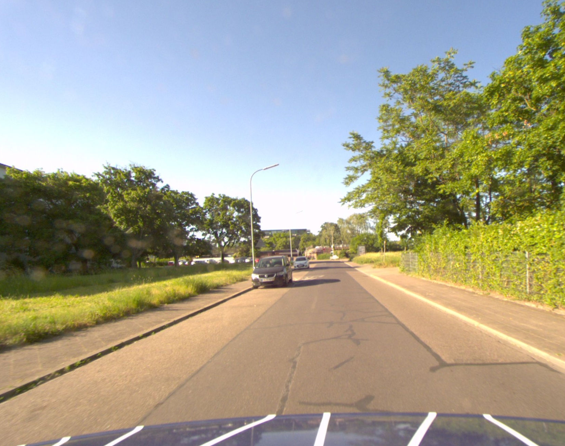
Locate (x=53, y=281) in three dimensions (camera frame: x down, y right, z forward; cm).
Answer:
(308, -1134, 1751)

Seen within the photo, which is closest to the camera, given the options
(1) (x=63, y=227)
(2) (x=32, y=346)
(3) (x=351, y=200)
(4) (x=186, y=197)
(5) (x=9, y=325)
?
(2) (x=32, y=346)

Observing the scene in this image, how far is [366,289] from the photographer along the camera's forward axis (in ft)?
45.2

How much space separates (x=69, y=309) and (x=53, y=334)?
3350 millimetres

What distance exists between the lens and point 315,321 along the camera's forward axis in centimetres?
755

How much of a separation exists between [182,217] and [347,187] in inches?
1891

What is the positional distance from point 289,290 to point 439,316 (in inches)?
326

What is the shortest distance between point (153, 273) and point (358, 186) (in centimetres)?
1854

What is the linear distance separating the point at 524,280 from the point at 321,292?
25.0 ft

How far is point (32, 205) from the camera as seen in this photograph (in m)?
40.7

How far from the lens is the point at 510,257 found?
307 inches

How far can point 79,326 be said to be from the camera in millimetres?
7969

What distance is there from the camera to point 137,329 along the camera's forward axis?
26.6ft

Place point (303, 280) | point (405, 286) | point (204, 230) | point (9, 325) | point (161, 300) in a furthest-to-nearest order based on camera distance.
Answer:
point (204, 230) > point (303, 280) > point (405, 286) > point (161, 300) > point (9, 325)

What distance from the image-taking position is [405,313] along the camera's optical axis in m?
7.93

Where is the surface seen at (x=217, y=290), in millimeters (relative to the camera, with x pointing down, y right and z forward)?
(3383, -3075, 15825)

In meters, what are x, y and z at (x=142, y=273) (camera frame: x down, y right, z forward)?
(4.12, -10.78, 26.35)

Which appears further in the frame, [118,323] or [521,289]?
[118,323]

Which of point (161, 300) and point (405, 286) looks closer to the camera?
point (161, 300)

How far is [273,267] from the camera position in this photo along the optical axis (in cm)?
1856

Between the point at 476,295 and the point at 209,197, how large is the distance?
55924 millimetres

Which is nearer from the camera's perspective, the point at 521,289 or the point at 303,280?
the point at 521,289

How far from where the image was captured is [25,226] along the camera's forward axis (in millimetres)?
41320
